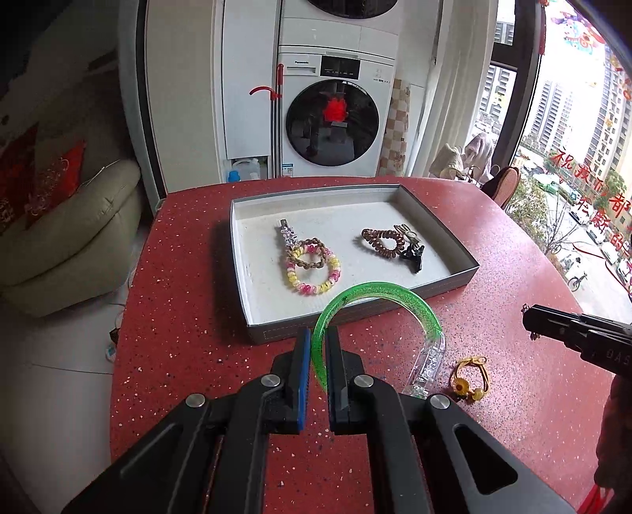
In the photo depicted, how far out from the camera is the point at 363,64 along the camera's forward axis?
0.867 meters

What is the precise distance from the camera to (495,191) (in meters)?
0.744

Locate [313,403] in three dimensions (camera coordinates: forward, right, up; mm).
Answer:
(189, -4, -116)

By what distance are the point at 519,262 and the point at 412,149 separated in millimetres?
1320

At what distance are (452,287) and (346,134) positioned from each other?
3.784ft

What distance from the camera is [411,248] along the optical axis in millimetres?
304

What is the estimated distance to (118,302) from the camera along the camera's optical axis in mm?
810

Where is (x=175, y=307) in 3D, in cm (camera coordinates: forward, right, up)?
(24.5, -16.4, -4.2)

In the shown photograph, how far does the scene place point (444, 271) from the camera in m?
0.308

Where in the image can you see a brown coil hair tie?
[381, 239]

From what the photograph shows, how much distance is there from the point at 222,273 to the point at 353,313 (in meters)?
0.164

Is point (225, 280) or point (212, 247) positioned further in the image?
point (212, 247)

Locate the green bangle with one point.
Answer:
[379, 291]

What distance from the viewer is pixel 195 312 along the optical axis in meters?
0.243

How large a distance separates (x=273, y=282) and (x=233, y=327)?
0.070 m

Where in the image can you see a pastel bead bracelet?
(311, 272)

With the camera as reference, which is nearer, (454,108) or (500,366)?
(500,366)

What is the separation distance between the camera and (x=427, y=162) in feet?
3.902

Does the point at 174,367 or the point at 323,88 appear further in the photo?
the point at 323,88

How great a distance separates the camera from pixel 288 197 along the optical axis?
1.168 ft
